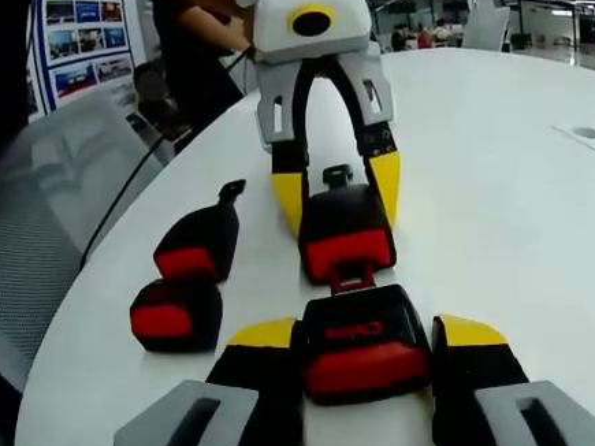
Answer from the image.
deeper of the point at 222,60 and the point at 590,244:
The point at 222,60
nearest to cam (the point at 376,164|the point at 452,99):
The point at 376,164
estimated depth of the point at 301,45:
139 mm
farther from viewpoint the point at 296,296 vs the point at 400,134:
The point at 400,134
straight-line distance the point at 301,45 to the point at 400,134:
219 mm
